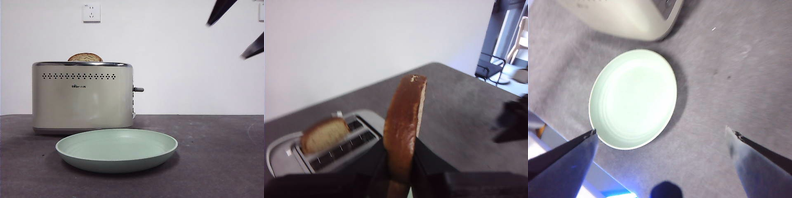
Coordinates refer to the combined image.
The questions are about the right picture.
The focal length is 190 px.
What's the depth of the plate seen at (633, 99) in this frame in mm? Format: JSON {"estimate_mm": 379}
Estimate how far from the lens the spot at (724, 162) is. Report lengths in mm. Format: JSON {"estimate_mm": 280}
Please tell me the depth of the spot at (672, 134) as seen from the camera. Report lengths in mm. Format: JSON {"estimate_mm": 325}
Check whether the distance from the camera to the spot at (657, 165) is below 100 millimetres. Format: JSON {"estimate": false}
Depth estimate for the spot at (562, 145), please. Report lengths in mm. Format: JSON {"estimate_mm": 97}
